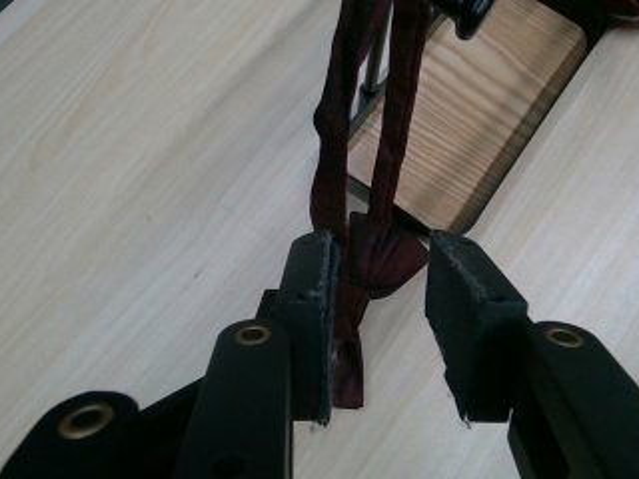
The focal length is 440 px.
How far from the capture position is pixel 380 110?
294 millimetres

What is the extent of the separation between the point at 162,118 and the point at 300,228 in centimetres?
12.9

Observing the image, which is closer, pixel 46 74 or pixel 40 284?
pixel 40 284

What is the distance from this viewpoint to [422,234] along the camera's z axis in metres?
0.268

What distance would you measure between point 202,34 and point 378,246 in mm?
209

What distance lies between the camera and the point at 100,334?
11.11 inches

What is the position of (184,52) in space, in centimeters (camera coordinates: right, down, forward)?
(-9.9, -13.8, 32.5)

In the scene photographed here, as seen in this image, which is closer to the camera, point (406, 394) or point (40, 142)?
point (406, 394)

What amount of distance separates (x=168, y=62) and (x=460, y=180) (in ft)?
0.745

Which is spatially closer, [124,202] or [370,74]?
[370,74]

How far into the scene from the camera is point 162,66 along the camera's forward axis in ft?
1.062

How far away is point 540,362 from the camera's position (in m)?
0.065

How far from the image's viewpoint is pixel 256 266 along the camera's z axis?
0.285 m

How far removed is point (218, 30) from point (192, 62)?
32mm

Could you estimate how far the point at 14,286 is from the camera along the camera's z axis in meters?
0.294

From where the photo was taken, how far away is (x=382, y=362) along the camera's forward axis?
266 mm

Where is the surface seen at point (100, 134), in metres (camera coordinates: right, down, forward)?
(-0.154, -0.074, 0.314)

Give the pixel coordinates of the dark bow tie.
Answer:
(374, 256)
